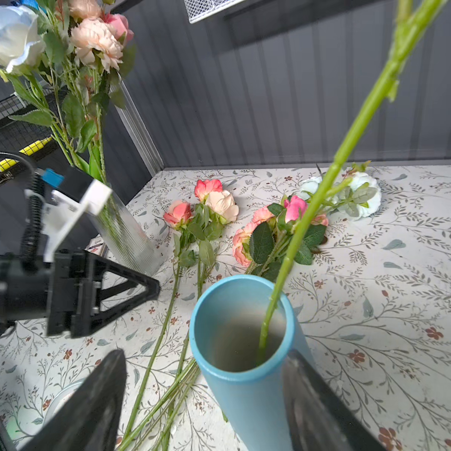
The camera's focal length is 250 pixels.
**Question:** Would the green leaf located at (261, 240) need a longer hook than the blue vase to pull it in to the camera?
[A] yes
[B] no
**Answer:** A

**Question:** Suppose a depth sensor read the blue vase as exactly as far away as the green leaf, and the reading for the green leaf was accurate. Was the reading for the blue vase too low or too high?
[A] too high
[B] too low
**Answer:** A

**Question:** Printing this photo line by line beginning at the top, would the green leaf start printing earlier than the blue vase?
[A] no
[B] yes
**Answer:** B

